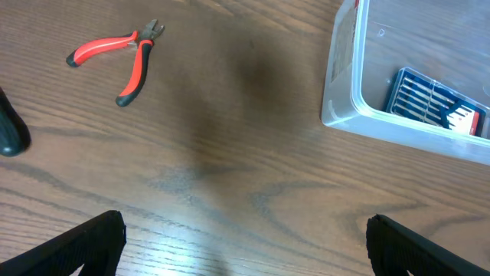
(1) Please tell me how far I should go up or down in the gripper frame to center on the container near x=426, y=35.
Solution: Go 5 centimetres up.
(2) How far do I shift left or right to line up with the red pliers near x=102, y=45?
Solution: It comes to 16 centimetres to the left.
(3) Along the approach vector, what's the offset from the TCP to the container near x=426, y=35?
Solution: Estimated 30 centimetres.
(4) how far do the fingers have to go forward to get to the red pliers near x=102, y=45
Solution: About 22 centimetres.
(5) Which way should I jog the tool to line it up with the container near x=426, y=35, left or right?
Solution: Right.
